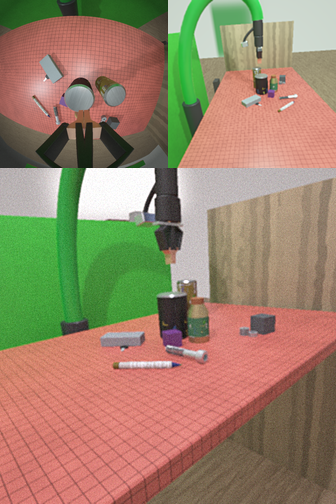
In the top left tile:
**Question:** How far back from the lens is the can at (79, 95)?
**Answer:** 17.3 centimetres

**Question:** Measure how far the key at (46, 78) and the bolt at (56, 115) are from each other.
**Answer:** 16.1 centimetres

**Question:** Need depth of the marker at (40, 106) from the camera.
**Answer:** 29.1 centimetres

